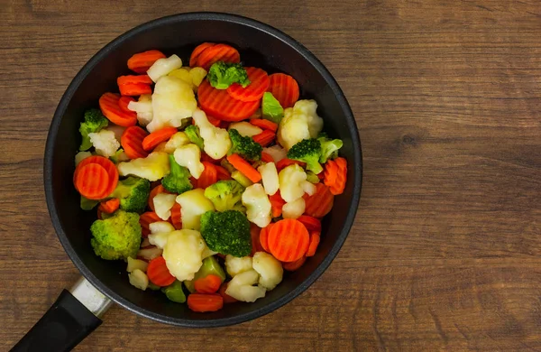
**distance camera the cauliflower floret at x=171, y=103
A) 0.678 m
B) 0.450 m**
A

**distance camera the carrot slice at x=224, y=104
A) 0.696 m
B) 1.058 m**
A

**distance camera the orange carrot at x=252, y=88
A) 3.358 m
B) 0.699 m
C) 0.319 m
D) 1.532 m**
B

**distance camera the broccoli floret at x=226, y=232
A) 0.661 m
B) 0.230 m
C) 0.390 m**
A

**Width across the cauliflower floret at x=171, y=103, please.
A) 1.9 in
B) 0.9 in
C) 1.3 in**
C

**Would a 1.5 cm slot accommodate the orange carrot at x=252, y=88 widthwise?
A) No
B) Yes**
A

